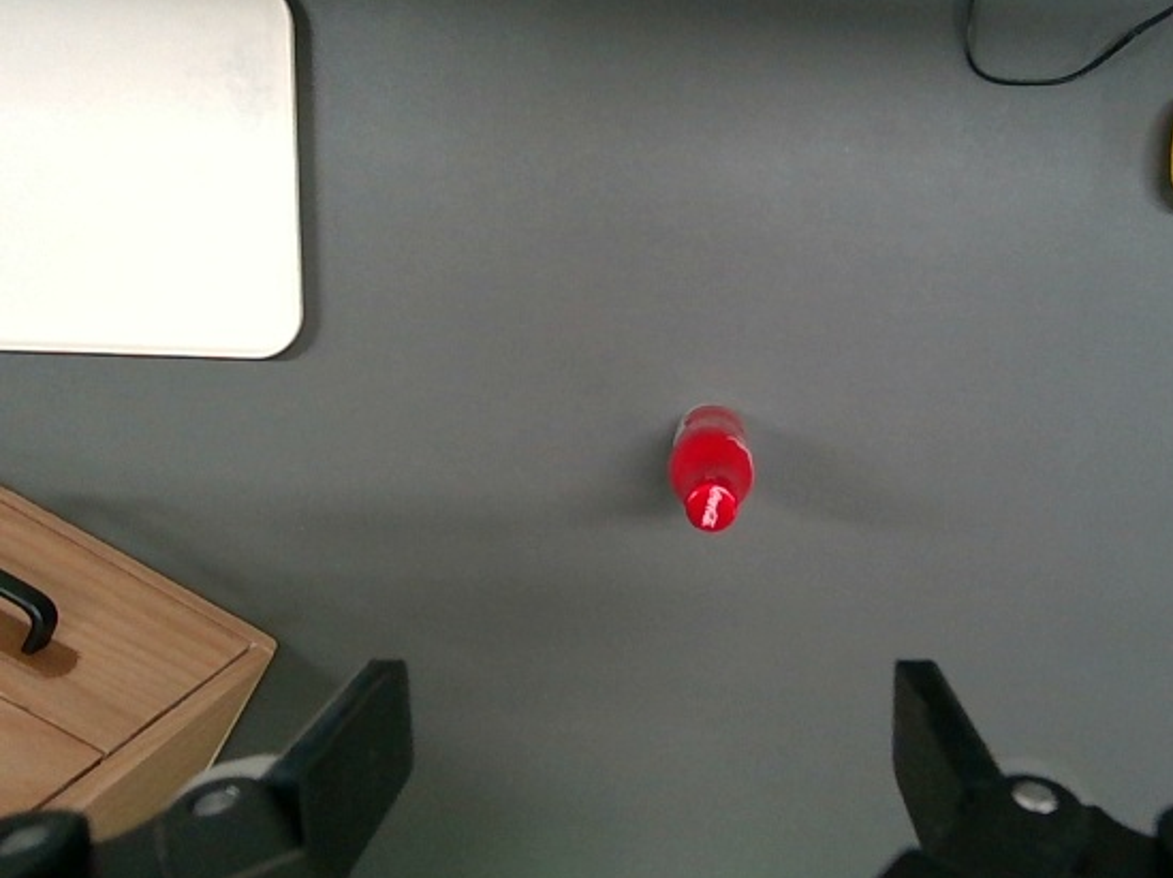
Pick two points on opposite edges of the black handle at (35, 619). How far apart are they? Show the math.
Actual size ≈ 4.3 cm
Edge pixels: (20, 580), (45, 645)
Apparent size = √((45 − 20)² + (645 − 580)²) = 70 px
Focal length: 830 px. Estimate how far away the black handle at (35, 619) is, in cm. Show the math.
Depth = focal length × actual size / apparent size = 830 × 4.3 / 70 = 51.0 cm
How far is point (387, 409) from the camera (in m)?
0.615
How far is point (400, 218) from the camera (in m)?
0.594
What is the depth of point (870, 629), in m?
0.639
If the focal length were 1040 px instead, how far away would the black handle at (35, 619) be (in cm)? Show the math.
Depth = focal length × actual size / apparent size = 1040 × 4.3 / 70 = 63.9 cm
